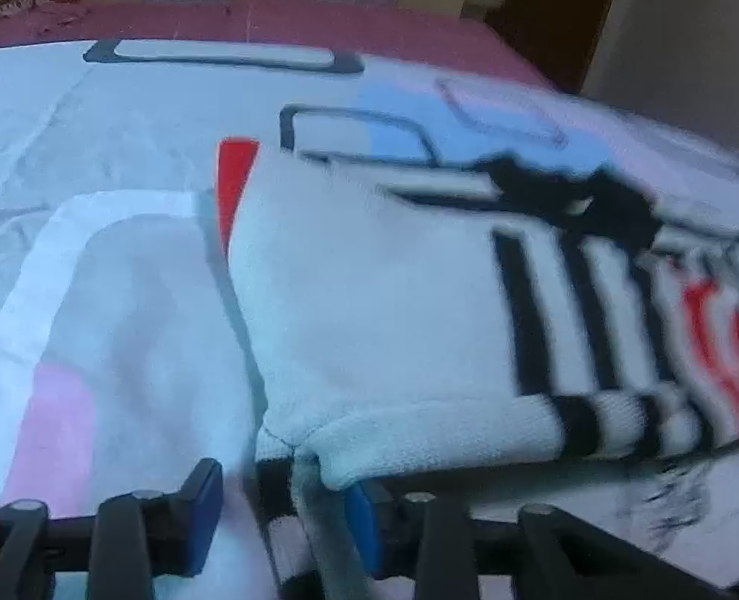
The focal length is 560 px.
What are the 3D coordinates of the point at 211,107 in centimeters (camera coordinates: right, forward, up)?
(-10.5, 35.7, 13.5)

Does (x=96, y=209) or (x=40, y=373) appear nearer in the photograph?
(x=40, y=373)

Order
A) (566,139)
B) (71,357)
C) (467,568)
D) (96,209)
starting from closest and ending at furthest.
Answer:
(467,568) < (71,357) < (96,209) < (566,139)

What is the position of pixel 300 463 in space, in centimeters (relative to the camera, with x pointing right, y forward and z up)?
(-2.0, 15.7, -4.8)

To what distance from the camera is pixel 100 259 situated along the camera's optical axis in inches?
8.50

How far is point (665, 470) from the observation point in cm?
19.9

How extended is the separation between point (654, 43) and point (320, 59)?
3.180 meters

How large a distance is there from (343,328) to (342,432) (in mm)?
54

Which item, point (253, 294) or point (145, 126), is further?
point (145, 126)

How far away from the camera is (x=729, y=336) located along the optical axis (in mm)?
255

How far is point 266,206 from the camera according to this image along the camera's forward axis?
0.229 m

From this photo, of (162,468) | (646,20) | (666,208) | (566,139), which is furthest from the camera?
(646,20)

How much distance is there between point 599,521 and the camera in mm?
172

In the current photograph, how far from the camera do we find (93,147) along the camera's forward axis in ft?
0.943

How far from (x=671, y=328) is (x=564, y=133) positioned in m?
0.292

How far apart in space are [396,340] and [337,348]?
0.96 inches

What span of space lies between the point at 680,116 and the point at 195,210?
124.94 inches

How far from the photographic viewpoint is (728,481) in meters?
0.201

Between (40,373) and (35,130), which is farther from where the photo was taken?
(35,130)

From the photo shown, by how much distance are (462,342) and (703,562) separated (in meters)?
0.133

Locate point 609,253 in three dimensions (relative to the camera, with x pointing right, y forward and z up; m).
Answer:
(0.134, 0.287, 0.027)

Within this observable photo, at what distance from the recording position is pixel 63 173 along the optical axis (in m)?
0.260

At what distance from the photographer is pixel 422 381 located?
18.8cm
